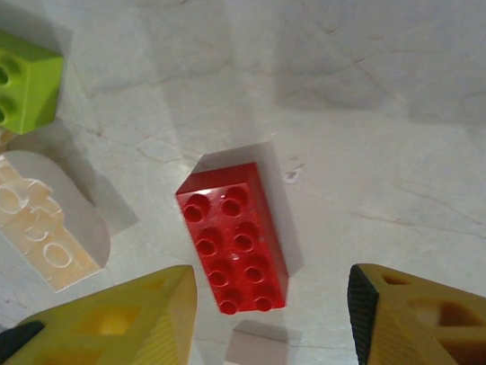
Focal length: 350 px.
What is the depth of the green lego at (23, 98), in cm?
14.1
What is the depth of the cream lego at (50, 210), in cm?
15.1
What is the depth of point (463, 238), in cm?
15.2
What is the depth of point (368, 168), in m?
0.147
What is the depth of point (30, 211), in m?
0.154
